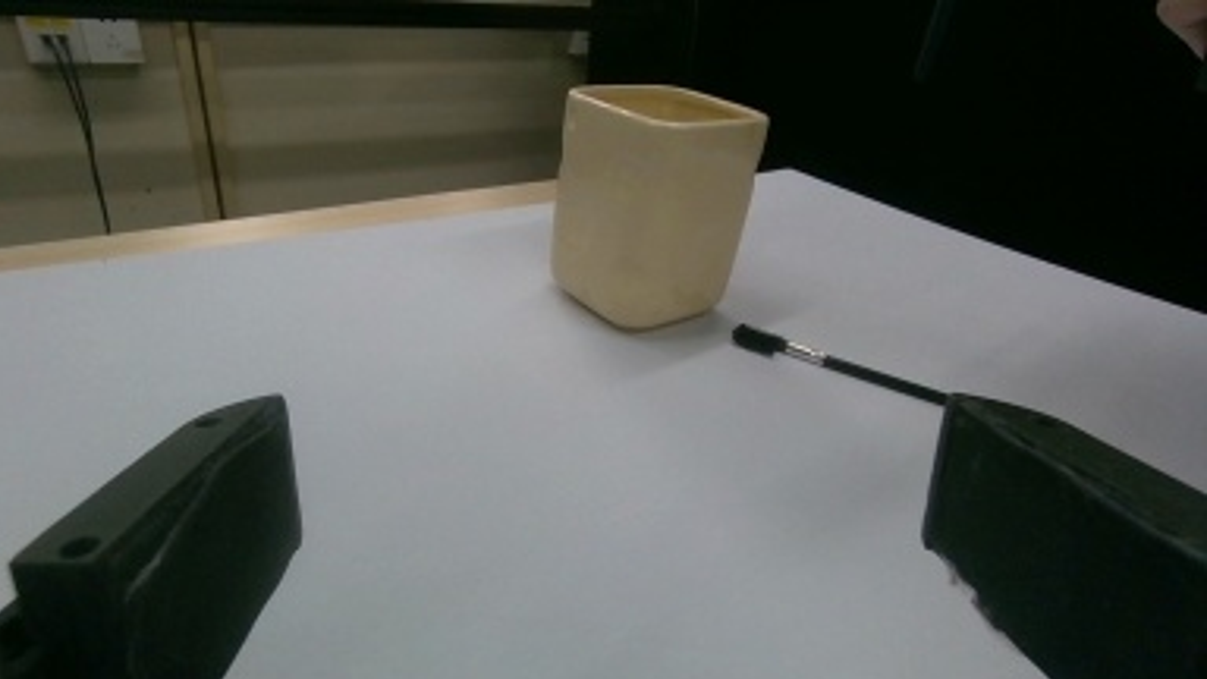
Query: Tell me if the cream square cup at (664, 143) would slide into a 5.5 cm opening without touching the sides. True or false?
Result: false
